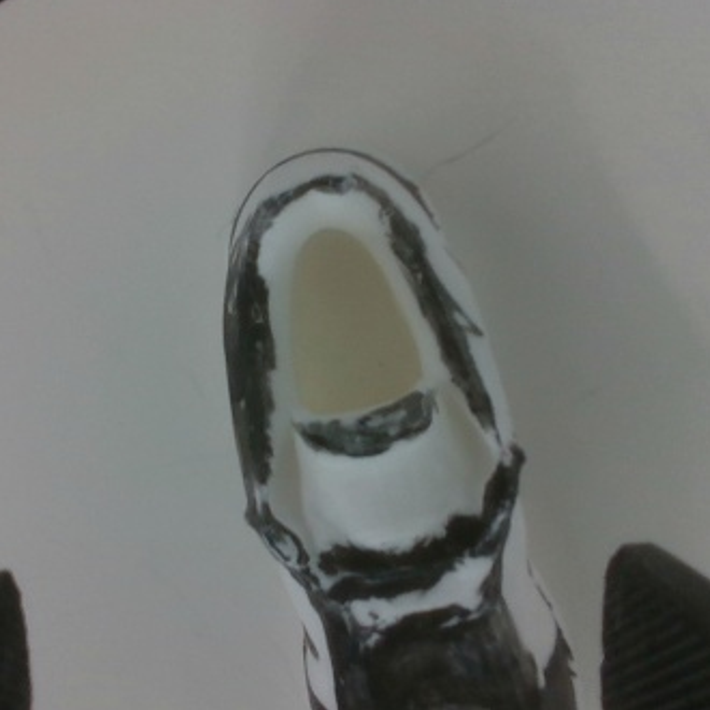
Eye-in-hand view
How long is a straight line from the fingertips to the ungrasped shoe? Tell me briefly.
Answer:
Approximately 3.5 cm.
